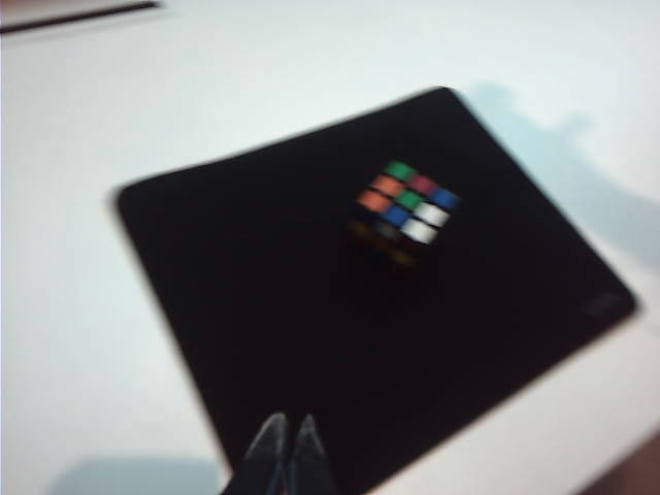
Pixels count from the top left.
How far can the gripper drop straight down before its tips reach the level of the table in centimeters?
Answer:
24.1 cm.
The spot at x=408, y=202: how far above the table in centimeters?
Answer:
6.1 cm.
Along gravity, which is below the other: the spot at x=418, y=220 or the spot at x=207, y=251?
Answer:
The spot at x=207, y=251.
